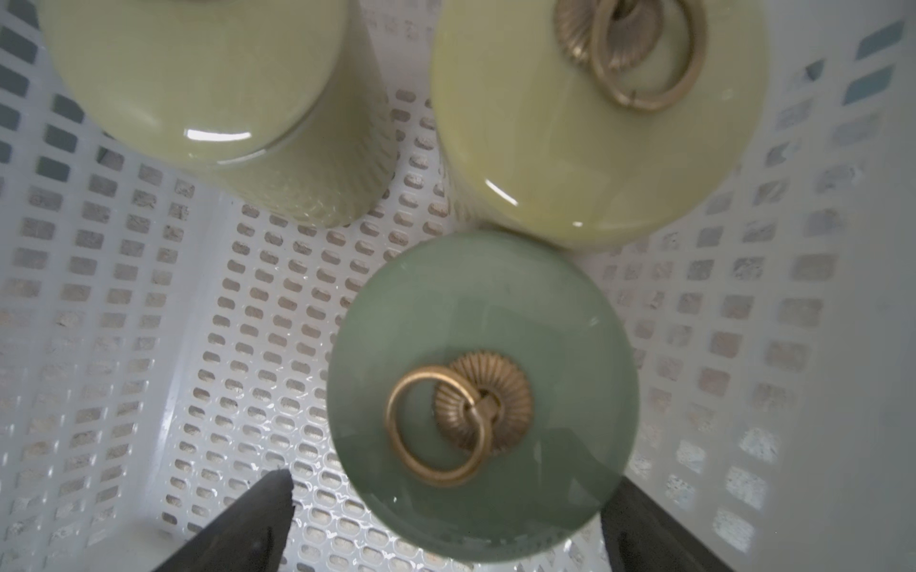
- Sideways and up-down adjustment to point the claw at the green canister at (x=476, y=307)?
1) right: 7 mm / down: 51 mm 2) right: 7 mm / up: 51 mm
- 2)
- fingertips to the green canister, forward component along the gripper's pointing direction only (mm)? A rough figure will do.
- 8 mm.
